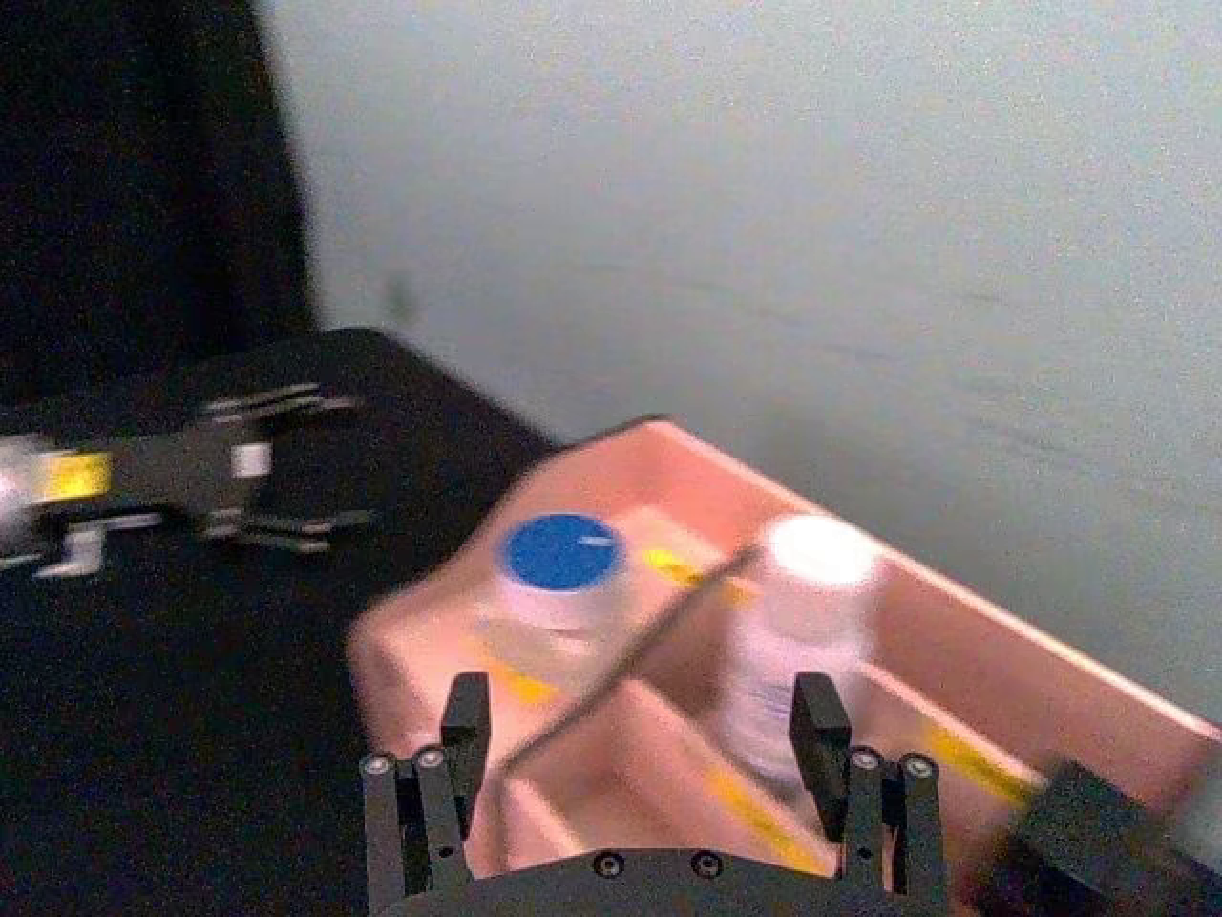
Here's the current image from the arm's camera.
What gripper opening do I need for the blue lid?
49 millimeters
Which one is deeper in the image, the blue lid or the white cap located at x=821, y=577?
the blue lid
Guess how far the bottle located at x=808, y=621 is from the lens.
229 millimeters
